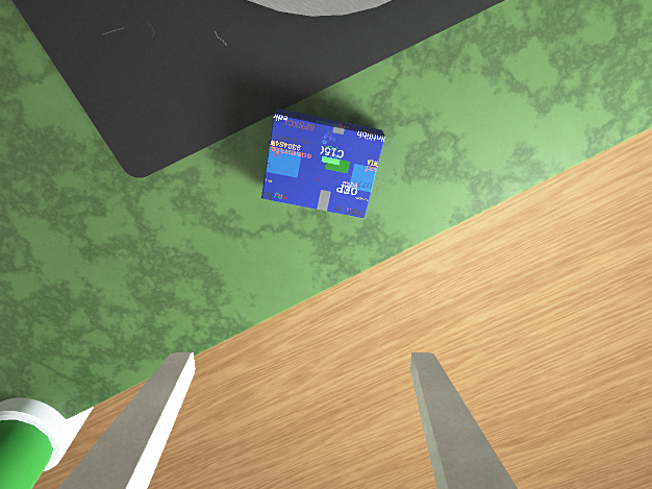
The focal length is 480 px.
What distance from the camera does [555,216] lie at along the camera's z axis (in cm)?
138.6

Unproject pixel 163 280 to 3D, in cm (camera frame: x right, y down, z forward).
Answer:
(-15.4, 3.4, 45.3)

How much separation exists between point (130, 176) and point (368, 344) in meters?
1.27

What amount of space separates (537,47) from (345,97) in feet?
0.49

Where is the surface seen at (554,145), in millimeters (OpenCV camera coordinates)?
(189, -82, 396)

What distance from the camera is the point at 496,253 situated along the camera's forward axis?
1.44 meters

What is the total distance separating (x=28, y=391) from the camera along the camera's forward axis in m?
0.51

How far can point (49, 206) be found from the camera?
424 millimetres

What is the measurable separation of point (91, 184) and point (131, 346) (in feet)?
0.56

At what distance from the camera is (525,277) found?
4.824ft

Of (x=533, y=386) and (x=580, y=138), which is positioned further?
(x=533, y=386)

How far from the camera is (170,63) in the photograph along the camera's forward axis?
14.62 inches

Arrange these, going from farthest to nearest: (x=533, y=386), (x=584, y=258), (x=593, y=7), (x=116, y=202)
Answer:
1. (x=533, y=386)
2. (x=584, y=258)
3. (x=116, y=202)
4. (x=593, y=7)

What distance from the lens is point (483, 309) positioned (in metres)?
1.52

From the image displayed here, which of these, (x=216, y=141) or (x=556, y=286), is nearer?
(x=216, y=141)

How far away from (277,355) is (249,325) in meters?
1.17

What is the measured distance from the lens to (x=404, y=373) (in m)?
1.63
